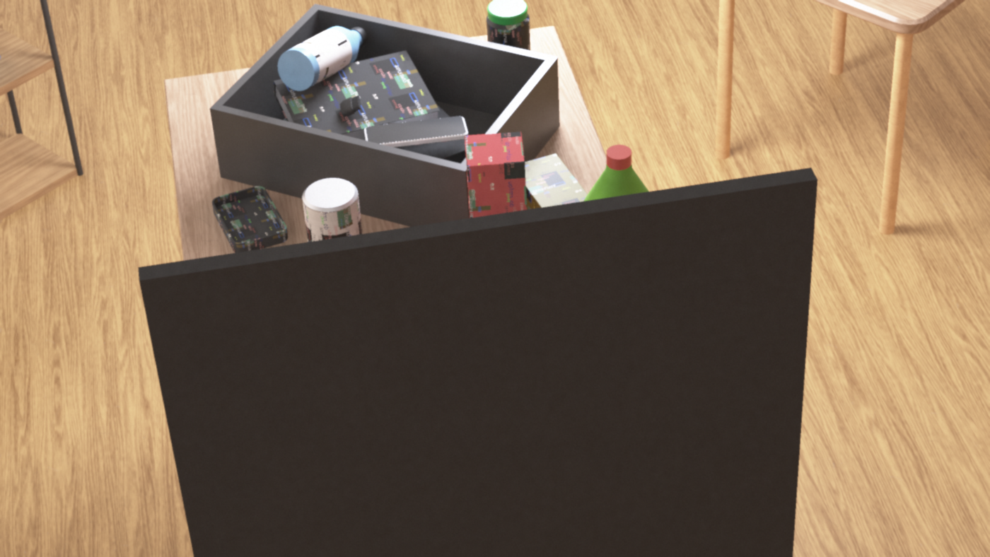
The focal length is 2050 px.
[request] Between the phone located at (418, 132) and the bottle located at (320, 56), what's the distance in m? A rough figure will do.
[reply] 0.2 m
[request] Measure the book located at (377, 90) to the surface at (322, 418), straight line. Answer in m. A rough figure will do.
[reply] 1.0 m
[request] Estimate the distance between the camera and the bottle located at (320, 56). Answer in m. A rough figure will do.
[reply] 2.9 m
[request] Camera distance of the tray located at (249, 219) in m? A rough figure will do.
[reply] 2.9 m
